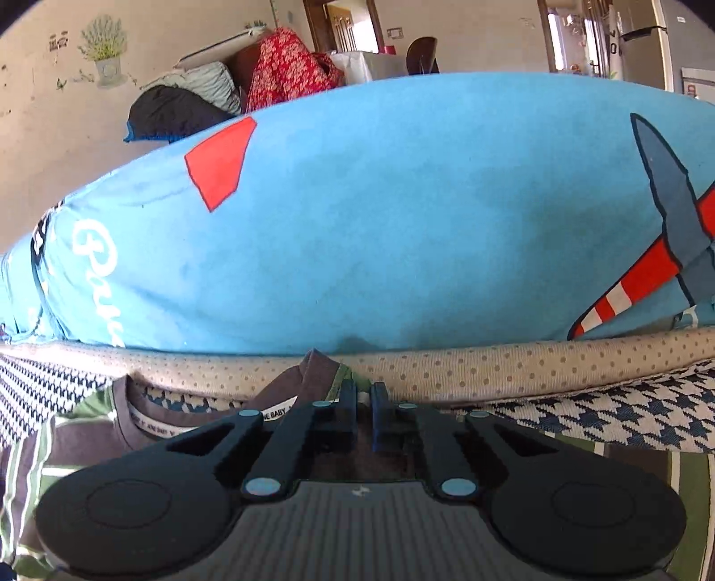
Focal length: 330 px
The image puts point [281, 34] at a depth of thirty-two inches.
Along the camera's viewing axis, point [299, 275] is eight inches out.
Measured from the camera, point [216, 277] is nine inches away.
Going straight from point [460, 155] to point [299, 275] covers five inches.
